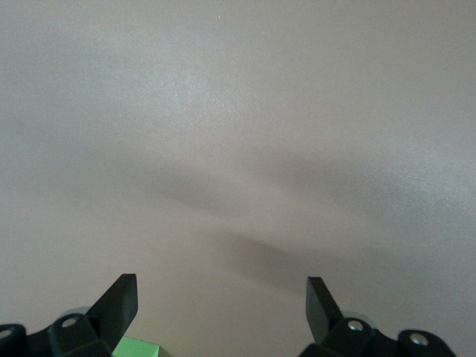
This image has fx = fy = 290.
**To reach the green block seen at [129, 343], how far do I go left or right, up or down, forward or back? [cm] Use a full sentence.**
I can touch the green block seen at [129, 343] with my fingertips by moving 10.4 centimeters to the left, 11.6 centimeters down and 12.0 centimeters forward.

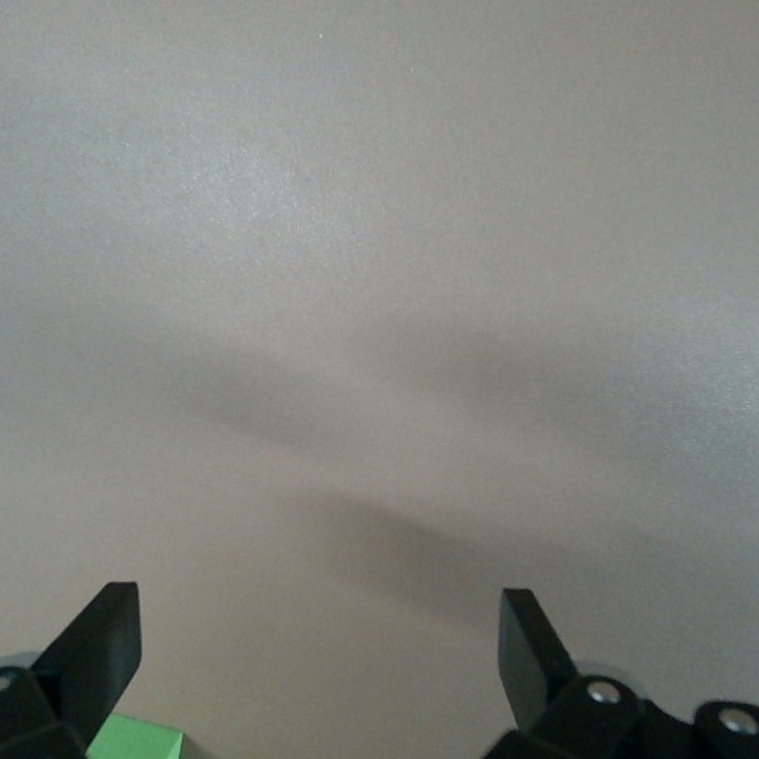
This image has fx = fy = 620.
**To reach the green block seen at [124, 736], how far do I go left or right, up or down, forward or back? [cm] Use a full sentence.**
I can touch the green block seen at [124, 736] with my fingertips by moving 10.2 centimeters to the left, 11.5 centimeters down and 11.6 centimeters forward.

